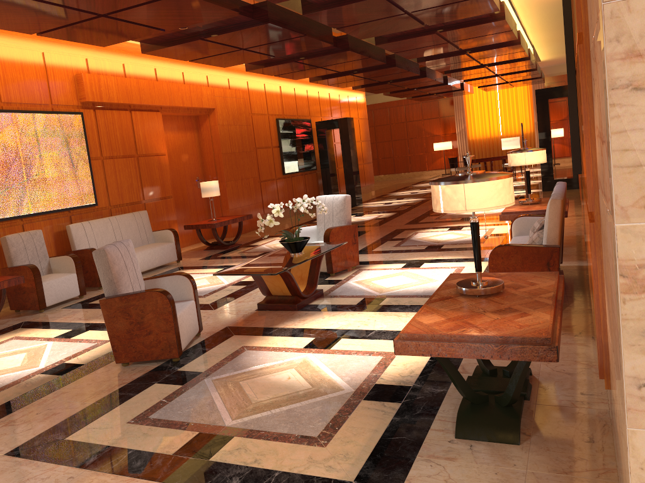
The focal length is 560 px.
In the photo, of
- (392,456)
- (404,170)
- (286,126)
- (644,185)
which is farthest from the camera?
(404,170)

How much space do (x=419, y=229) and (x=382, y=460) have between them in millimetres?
7506

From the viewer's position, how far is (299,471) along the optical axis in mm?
2676

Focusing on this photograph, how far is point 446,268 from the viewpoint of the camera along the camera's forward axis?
6.60m

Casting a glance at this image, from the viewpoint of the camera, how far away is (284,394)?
3.59 meters

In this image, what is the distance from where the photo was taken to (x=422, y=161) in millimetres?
26609

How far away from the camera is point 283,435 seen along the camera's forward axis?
3.04 meters

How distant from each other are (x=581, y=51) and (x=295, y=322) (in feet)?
11.4

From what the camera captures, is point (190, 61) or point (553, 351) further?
point (190, 61)

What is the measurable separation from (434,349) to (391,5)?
18.4ft

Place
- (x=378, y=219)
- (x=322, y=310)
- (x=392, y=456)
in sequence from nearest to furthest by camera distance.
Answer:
(x=392, y=456)
(x=322, y=310)
(x=378, y=219)

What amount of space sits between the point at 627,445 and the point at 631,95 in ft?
3.28

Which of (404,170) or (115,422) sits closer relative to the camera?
(115,422)

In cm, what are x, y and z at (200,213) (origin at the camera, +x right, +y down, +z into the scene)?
(-257, -12, 1178)

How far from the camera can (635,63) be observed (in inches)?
57.9

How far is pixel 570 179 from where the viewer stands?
44.3ft

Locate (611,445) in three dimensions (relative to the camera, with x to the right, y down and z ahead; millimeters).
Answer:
(1342, 1052, 2589)

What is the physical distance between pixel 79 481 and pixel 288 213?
39.2 ft

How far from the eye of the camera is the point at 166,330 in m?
4.37

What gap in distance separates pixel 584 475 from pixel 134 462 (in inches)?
86.3

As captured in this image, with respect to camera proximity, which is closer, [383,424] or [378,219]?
[383,424]

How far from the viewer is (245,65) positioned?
10.8m

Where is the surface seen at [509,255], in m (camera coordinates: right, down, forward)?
(1.53, 0.29, 4.56)
